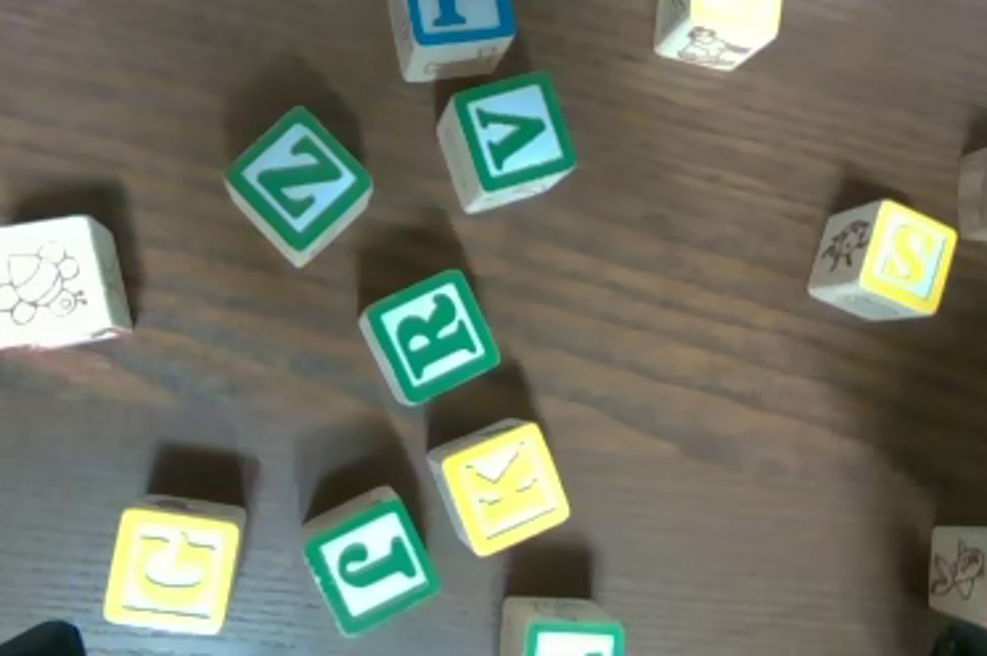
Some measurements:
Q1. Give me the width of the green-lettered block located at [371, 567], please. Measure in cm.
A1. 2.9 cm

